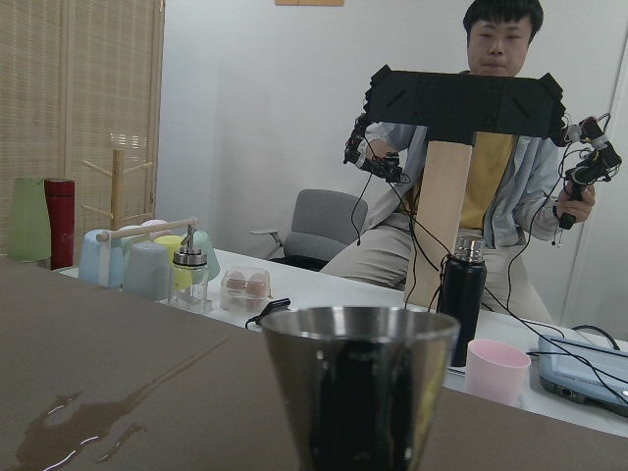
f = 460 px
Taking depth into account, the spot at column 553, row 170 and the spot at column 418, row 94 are 0.6 meters apart.
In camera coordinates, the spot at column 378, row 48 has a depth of 2.4 meters.
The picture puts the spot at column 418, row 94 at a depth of 1.1 meters.
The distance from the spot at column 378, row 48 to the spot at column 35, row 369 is 2.3 meters.
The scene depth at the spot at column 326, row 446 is 0.2 meters.
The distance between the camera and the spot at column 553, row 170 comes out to 1.4 meters.
